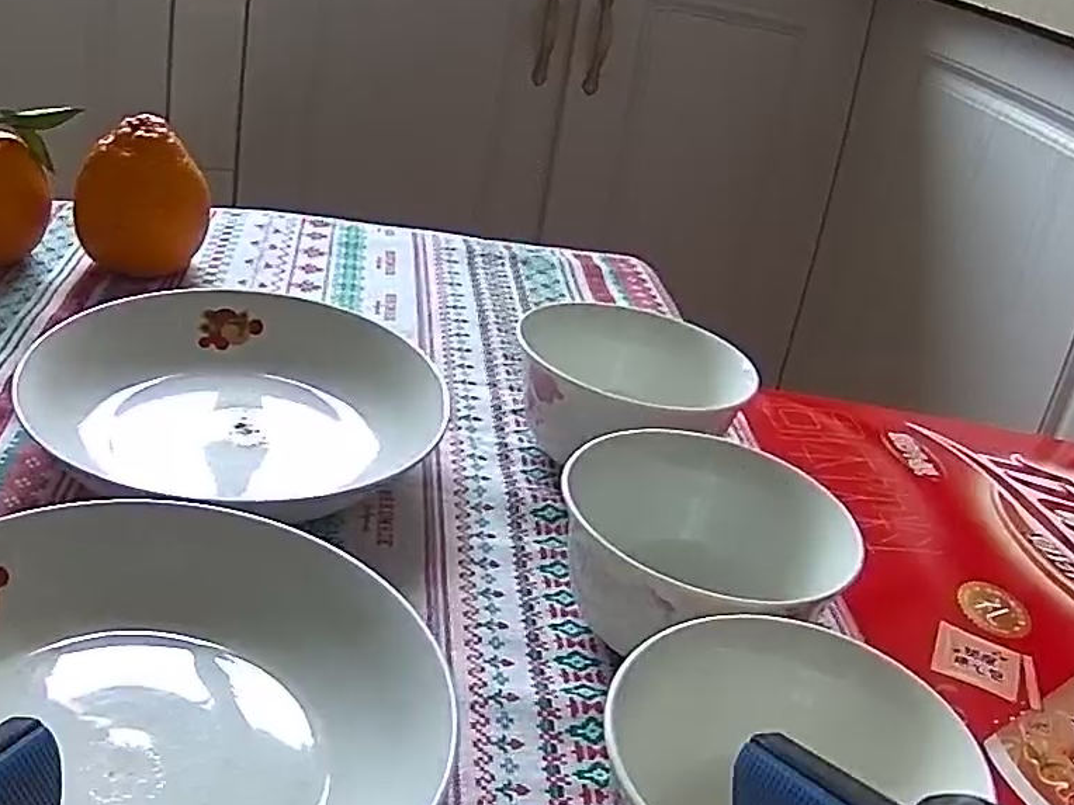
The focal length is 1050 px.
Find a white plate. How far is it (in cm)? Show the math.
Pixel: (252, 401)
Endpoints: (18, 365), (442, 432)
Apparent size = √((442 - 18)² + (432 - 365)²) = 429 px
Real size ≈ 18.1 cm
Depth = focal length × real size / apparent size = 1050 × 18.1 / 429 = 44.3 cm
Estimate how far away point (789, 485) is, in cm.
37.7
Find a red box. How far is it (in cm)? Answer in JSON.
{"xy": [1025, 572], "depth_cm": 45.5}
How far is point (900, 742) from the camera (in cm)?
27.6
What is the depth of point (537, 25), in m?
1.122
